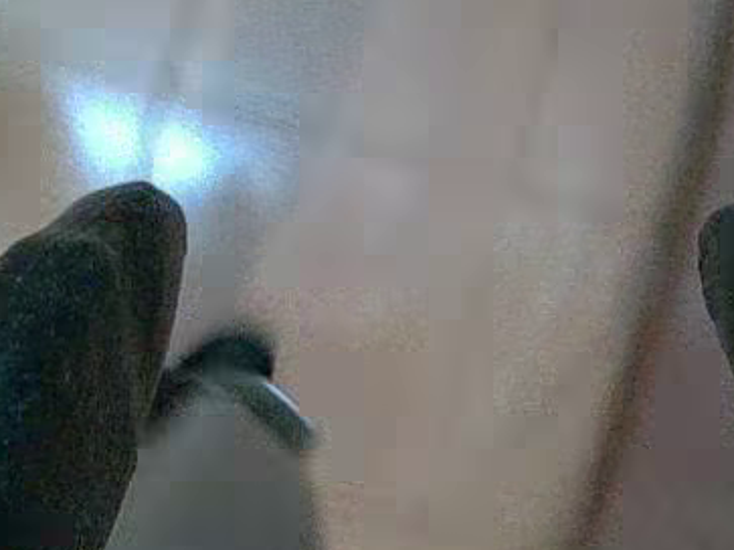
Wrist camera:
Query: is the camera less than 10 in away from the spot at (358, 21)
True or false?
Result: False.
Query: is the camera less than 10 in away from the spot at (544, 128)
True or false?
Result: False.
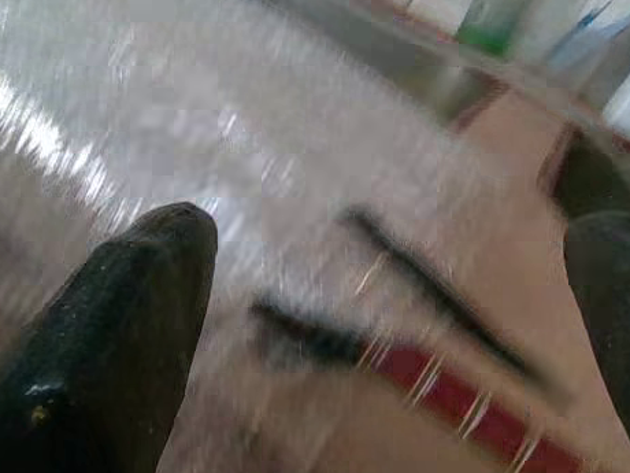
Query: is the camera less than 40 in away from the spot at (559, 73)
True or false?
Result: True.
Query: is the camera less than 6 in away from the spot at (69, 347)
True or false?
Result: True.
